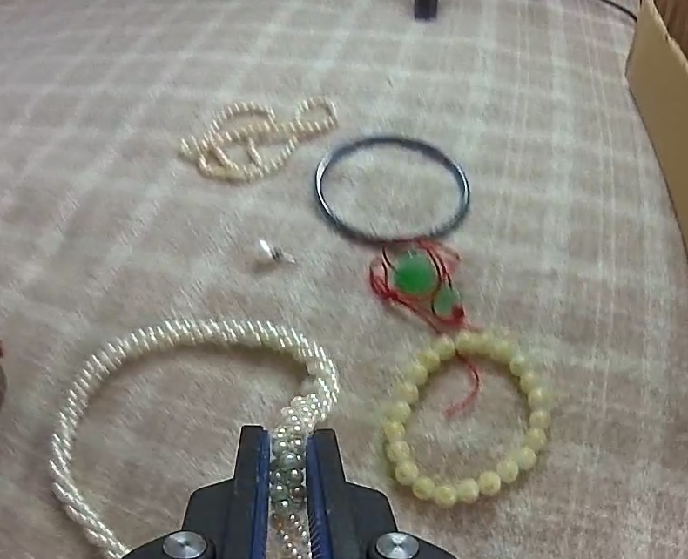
Distance of the small pearl earring at (269, 252) from camera < 30 cm? True or false?
=> True
Given 75 cm, is the spot at pixel (482, 43) nearer the camera than that? True or false?
=> True
Give the depth of the spot at pixel (661, 110) relative to the camera. (in cm) Digits only.
=> 22.5
